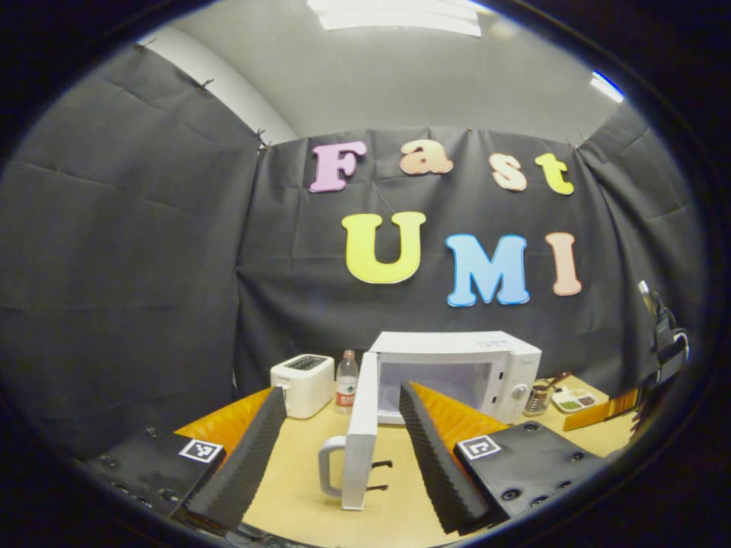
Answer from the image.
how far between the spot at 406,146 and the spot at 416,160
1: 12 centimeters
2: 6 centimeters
1
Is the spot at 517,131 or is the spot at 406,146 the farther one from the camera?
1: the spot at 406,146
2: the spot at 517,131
2
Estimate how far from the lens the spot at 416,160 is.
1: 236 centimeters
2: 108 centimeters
2
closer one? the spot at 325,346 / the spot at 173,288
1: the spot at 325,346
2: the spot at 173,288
2
